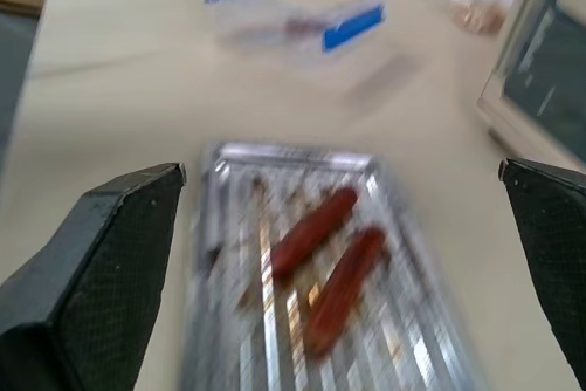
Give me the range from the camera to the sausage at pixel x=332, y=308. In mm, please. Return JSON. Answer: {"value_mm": 233}
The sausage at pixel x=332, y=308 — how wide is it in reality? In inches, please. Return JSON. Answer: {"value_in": 0.7}
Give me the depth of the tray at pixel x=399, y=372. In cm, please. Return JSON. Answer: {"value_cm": 22.5}
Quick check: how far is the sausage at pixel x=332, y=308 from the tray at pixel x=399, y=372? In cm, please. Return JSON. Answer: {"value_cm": 4.4}
